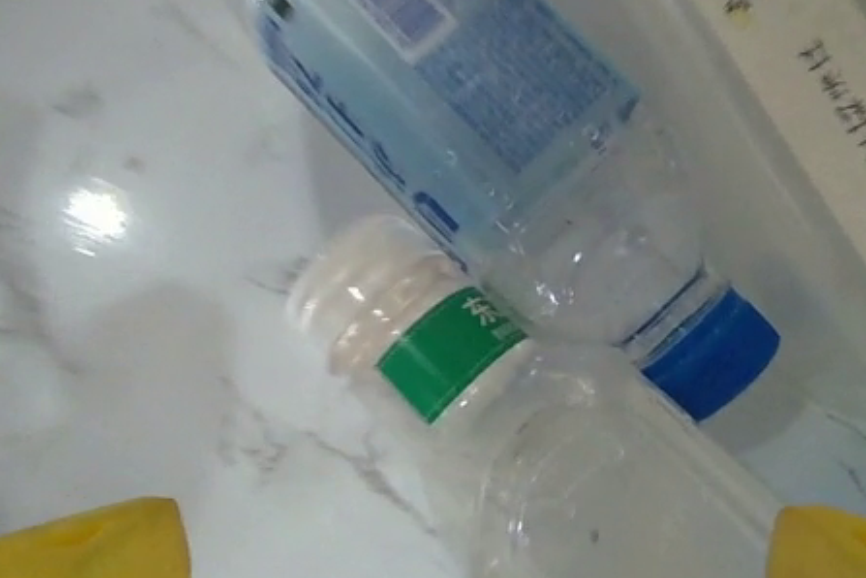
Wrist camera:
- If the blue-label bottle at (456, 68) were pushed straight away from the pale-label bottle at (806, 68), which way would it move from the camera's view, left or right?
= left
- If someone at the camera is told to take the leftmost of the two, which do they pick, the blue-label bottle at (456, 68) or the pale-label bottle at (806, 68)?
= the blue-label bottle
